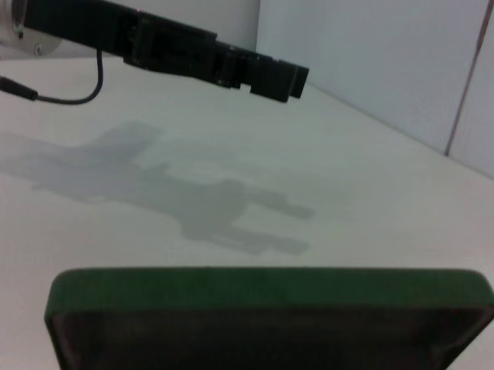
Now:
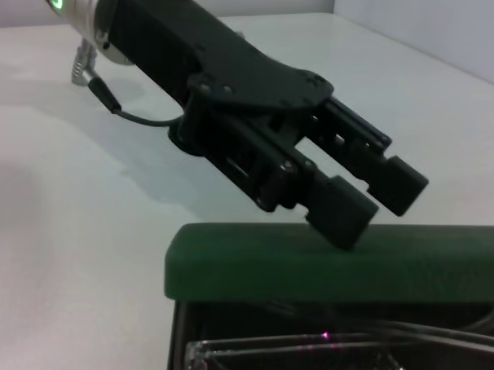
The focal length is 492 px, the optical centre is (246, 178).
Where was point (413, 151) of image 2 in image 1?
[323, 222]
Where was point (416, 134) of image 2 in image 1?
[327, 202]
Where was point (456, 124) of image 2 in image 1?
[366, 190]
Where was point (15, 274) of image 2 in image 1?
out of view
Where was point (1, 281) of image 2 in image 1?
out of view
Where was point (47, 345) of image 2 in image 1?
out of view
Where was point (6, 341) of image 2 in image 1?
out of view
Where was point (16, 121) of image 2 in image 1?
out of view
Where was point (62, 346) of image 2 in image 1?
out of view
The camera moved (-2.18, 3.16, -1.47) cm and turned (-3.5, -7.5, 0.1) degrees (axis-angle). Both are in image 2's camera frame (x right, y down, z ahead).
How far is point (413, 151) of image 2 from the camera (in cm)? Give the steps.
Match in image 1: (323, 222)
Lens distortion: small
With the camera's turn undone = (323, 222) rotated by (3.5, 7.5, -0.1) degrees = (390, 192)
Parallax in y = 192 - 151 = 41 px
Pixels from centre = 192 - 178 = 14 px
Depth = (focal length · move down - pixels from centre · move ahead) / parallax = (492 · 3.16 - 14 · (-1.47)) / 41 = (1554.72 - (-20.58)) / 41 = 1575.3 / 41 = 38.4 cm
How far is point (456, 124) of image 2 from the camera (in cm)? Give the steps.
Match in image 1: (366, 190)
Lens distortion: small
With the camera's turn undone = (366, 190) rotated by (3.5, 7.5, -0.1) degrees = (437, 159)
Parallax in y = 159 - 124 = 35 px
Pixels from centre = 159 - 178 = -19 px
Depth = (focal length · move down - pixels from centre · move ahead) / parallax = (492 · 3.16 - (-19) · (-1.47)) / 35 = (1554.72 - 27.93) / 35 = 1526.79 / 35 = 43.6 cm
